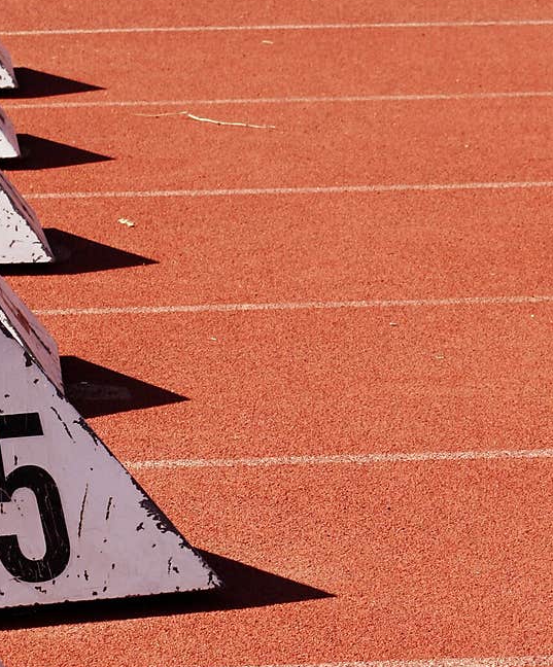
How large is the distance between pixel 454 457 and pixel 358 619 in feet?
4.03

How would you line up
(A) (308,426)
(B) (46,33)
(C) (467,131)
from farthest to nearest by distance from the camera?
(B) (46,33), (C) (467,131), (A) (308,426)

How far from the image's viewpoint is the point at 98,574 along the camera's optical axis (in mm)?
5073

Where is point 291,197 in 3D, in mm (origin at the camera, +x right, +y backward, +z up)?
(83, -9143, 737)

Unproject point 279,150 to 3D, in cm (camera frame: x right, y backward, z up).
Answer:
(2, -988, 107)

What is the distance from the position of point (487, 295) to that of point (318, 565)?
2643mm

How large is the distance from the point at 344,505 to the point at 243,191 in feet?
12.0

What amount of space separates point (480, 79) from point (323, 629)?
22.5 feet

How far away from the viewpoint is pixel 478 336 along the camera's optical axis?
7.35m

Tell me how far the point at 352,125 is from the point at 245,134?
0.67 metres

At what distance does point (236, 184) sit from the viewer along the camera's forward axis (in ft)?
30.5

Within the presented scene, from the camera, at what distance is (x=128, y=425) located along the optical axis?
6.43m

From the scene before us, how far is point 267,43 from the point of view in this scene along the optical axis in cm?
1207

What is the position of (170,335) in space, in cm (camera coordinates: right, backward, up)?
(-46, -733, -1)

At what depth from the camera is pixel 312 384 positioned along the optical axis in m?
6.81

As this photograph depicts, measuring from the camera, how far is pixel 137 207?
8989 millimetres

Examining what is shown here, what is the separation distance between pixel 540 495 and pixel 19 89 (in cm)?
606

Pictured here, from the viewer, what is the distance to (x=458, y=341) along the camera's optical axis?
23.9 feet

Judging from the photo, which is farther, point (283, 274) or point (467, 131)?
point (467, 131)

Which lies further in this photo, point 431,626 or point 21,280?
point 21,280

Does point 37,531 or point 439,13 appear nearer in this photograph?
point 37,531

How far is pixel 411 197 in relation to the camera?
9138mm

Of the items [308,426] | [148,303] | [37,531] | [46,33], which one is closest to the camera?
[37,531]
